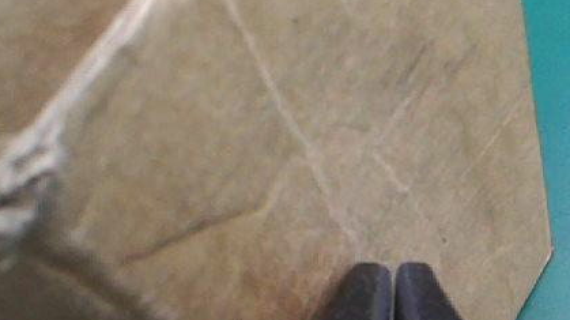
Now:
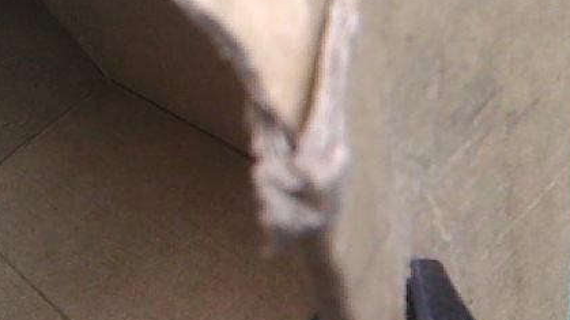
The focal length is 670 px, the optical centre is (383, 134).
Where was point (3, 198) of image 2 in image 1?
hidden
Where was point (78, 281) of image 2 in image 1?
hidden
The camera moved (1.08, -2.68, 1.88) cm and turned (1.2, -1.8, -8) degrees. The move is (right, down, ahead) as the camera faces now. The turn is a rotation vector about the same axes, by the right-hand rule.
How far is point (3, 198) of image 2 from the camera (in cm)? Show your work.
Match in image 1: hidden, so can't triangulate
Depth by eye ≈ 27.6 cm
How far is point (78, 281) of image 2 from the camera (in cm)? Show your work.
Match in image 1: hidden, so can't triangulate
Depth by eye ≈ 25.1 cm
